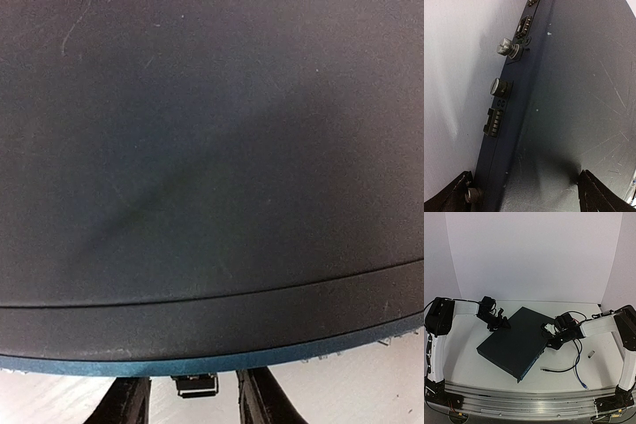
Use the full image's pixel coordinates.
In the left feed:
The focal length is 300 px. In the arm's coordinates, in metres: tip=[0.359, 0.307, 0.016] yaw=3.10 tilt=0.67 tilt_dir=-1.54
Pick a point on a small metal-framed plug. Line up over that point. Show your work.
Small metal-framed plug: pixel (195, 385)
Where the gripper would land: (193, 367)
Offset right in the picture ≈ 0.001 m
Offset up in the picture ≈ -0.002 m
Picture right, in the arm's axes = (cos(yaw), sin(yaw)) = (cos(3.10), sin(3.10)) = (-0.999, 0.042)
Picture up, in the arm's axes = (-sin(yaw), cos(yaw)) = (-0.042, -0.999)
Move = offset right × picture right + offset up × picture up = 0.001 × (-0.999, 0.042) + (-0.002) × (-0.042, -0.999) = (-0.001, 0.002) m
Goal = tip + move = (0.359, 0.307) + (-0.001, 0.002) = (0.358, 0.309) m
Distance to move = √((-0.001)² + 0.002²) = 0.002 m
Lined up before moving (within 0.02 m)? 0.002 < 0.02, so yes
